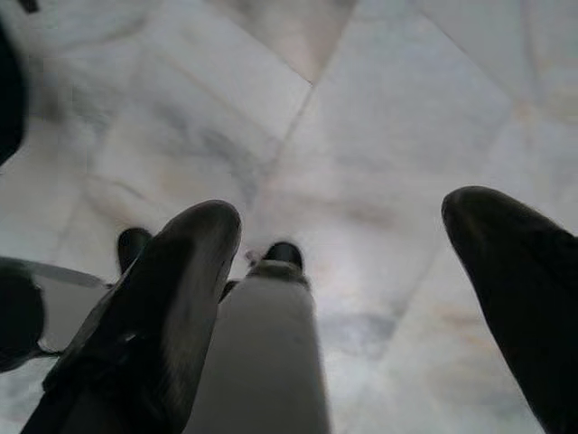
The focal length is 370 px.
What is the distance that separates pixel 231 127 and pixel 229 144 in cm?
2.6

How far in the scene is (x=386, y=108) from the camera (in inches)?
23.02

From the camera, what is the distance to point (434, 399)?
61.3 cm

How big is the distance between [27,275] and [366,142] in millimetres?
478

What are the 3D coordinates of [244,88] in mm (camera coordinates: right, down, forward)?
(-72, -197, 582)

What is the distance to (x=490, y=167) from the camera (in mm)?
591

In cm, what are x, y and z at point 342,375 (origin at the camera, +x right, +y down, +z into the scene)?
(8.9, 27.2, 60.6)

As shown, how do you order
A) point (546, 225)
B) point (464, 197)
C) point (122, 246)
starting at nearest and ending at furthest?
point (546, 225)
point (464, 197)
point (122, 246)

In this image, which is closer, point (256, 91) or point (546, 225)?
point (546, 225)

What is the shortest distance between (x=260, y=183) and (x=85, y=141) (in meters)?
0.29

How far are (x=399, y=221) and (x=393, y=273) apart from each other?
0.09 meters

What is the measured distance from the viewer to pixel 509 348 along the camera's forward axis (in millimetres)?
76

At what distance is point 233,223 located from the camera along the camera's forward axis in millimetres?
101

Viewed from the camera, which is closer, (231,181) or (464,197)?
(464,197)

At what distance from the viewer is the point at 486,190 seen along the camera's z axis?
9.4 centimetres

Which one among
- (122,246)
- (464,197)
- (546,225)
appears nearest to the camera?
(546,225)

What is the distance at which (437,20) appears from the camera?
1.900ft

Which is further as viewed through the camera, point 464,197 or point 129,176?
point 129,176

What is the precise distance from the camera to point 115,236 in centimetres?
58.8

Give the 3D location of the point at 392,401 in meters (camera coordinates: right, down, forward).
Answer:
(0.173, 0.319, 0.611)

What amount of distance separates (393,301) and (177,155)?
42.5cm

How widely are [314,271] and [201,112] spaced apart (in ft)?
1.03

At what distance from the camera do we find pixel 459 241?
95 mm
